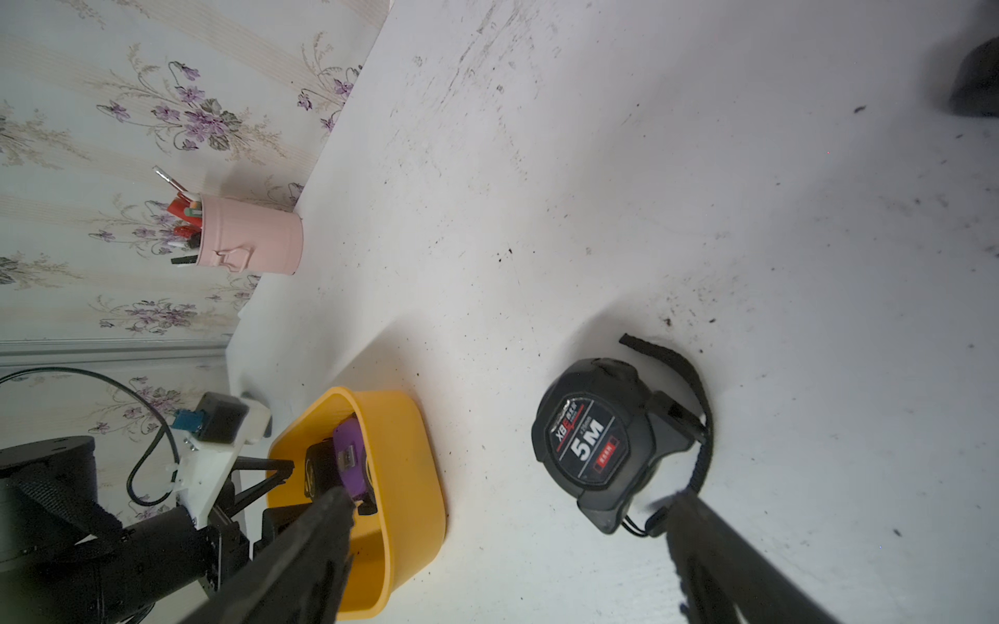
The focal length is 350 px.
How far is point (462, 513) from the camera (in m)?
0.287
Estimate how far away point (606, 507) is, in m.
0.172
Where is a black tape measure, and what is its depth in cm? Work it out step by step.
Position in the image: (605, 430)
Opposite edges: (571, 494), (695, 369)
Span in pixels = √((695 − 571)² + (494 − 369)²) = 176 px
Real span ≈ 8.7 cm
Depth = focal length × real span / span in pixels = 350 × 8.7 / 176 = 17.3 cm
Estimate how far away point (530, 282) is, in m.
0.252
